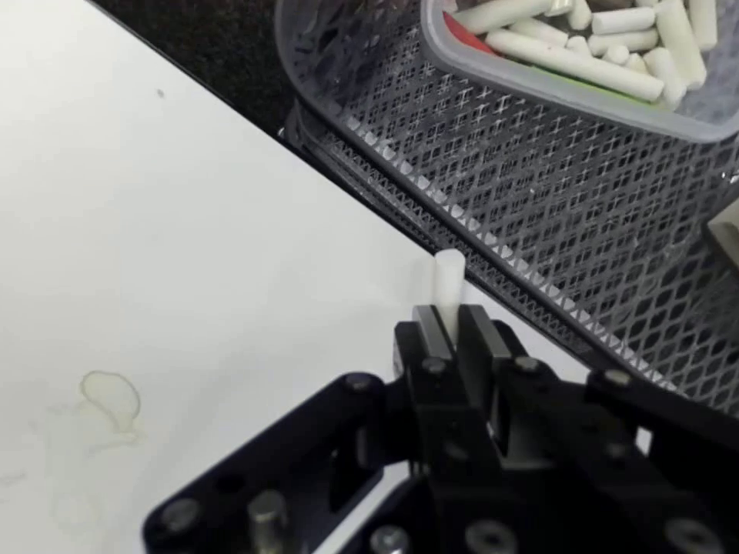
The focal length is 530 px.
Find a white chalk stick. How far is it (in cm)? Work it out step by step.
Location: (519, 47)
Edge pixels: (487, 36), (660, 92)
Size in pixels = √((660 − 487)² + (92 − 36)²) = 182 px
Actual size ≈ 8.1 cm
Depth = focal length × actual size / size in pixels = 530 × 8.1 / 182 = 23.6 cm
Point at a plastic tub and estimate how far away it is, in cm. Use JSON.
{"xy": [721, 106], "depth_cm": 21.9}
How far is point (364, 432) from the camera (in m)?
0.113
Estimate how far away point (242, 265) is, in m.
0.171
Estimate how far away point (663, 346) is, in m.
0.277
